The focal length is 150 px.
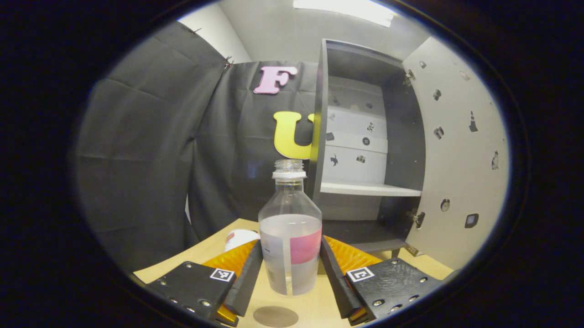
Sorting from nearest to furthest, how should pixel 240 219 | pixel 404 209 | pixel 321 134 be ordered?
pixel 321 134
pixel 404 209
pixel 240 219

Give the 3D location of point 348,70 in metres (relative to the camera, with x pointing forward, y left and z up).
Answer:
(0.567, -0.302, 0.567)

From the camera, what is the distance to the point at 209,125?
875mm

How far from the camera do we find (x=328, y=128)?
2.169 ft

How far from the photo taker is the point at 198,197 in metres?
0.837

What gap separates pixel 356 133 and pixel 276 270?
2.300ft

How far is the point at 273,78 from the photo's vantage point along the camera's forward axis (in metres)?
0.946

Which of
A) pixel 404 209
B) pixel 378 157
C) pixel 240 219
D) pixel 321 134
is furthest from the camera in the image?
pixel 240 219

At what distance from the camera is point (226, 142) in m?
0.868

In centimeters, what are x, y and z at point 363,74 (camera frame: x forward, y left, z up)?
(57.1, -39.6, 55.7)

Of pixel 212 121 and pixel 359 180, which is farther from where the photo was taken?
pixel 212 121

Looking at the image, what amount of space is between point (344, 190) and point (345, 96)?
1.993ft

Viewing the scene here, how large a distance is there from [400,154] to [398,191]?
0.846ft

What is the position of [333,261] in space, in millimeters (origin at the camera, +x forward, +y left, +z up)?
(86, -33, -85)

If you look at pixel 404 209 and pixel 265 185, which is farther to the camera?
pixel 265 185

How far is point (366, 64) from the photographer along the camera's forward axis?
0.461 metres

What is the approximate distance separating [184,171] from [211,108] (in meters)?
0.553

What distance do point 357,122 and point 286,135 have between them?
1.358ft

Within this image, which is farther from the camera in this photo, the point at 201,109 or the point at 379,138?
the point at 201,109

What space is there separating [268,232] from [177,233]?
1038 millimetres

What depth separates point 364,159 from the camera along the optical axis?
63.5 cm

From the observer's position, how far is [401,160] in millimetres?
499

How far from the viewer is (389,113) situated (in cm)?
59.2
